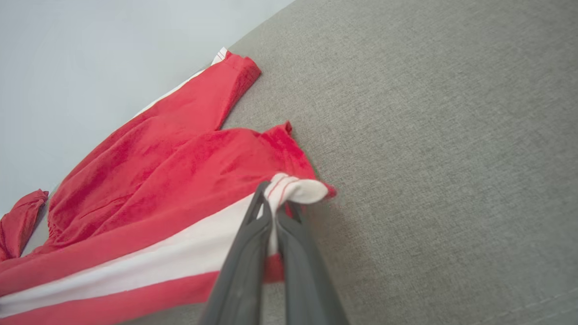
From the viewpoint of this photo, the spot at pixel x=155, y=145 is 26.0 cm away.
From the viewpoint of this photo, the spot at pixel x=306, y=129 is 19.2 cm away.
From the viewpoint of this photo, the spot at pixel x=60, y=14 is 49.9 cm away.
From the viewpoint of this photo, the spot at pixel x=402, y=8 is 21.9 cm away.
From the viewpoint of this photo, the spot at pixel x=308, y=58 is 24.3 cm away.
